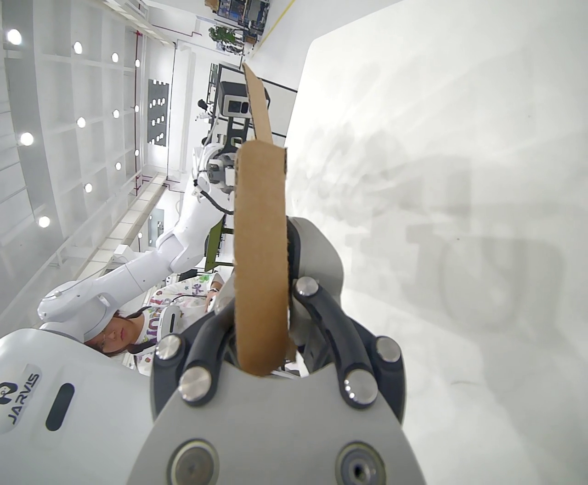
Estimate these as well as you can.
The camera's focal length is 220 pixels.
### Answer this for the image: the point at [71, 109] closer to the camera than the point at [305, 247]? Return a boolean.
False

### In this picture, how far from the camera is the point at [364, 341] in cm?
7.2 centimetres

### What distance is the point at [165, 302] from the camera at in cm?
95.2 centimetres

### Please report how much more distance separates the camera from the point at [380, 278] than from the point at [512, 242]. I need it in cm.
11.6 centimetres

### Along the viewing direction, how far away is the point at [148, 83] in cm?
554.9 centimetres

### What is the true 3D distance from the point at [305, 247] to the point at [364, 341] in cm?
4.3 centimetres

